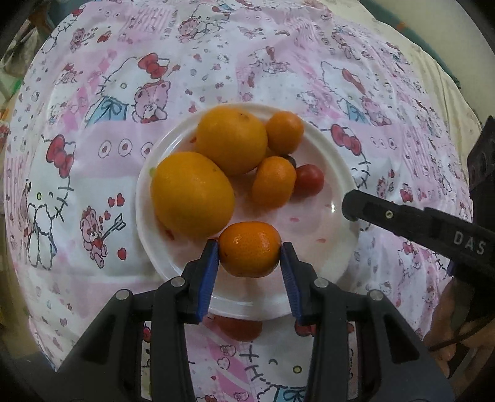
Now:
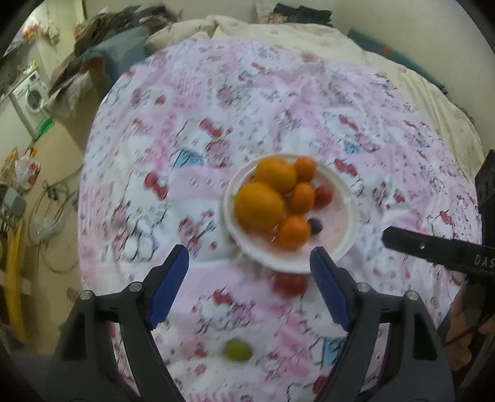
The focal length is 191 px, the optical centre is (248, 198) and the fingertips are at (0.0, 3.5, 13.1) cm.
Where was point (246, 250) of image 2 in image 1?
[158, 269]
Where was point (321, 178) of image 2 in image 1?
[308, 151]
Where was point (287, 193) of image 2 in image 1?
[249, 171]
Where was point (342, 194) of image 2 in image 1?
[338, 179]
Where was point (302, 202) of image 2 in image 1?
[271, 189]
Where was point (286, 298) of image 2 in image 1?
[228, 338]
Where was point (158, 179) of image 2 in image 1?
[65, 145]
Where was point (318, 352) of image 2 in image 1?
[269, 400]
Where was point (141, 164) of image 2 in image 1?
[52, 123]
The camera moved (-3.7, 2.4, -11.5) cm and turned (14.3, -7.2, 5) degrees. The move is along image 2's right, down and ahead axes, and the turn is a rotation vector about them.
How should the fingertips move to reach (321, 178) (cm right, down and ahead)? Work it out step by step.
In image 1: (308, 151)
Lens distortion: too large to triangulate
Estimated depth ≈ 30.2 cm
Right of the camera ≈ 12.1 cm
Down from the camera ≈ -3.3 cm
Offset = (right, down, depth) - fingertips = (12.1, -3.3, 30.2) - (0.0, 3.5, 13.1) = (12.1, -6.8, 17.1) cm
Would the fingertips close on that exact spot? no
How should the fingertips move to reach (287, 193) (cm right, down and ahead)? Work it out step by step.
In image 1: (249, 171)
Lens distortion: small
Without the rotation = (249, 171) rotated by (-14.3, 7.2, -5) degrees = (273, 218)
Shift in y = 218 - 193 = 25 px
Pixels from centre = 218 - 198 = 20 px
Depth = (focal length * move down - pixels from centre * move ahead) / shift = (191 * 2.4 - 20 * (-11.5)) / 25 = (458.4 - (-230)) / 25 = 688.4 / 25 = 27.5 cm
Right of the camera = (x - centre x) * depth / focal length = (287 - 248) * 27.5 / 191 = 5.6 cm
Down from the camera = (y - centre y) * depth / focal length = (193 - 198) * 27.5 / 191 = -0.7 cm
Offset = (right, down, depth) - fingertips = (5.6, -0.7, 27.5) - (0.0, 3.5, 13.1) = (5.6, -4.2, 14.4) cm
Would the fingertips close on that exact spot? no
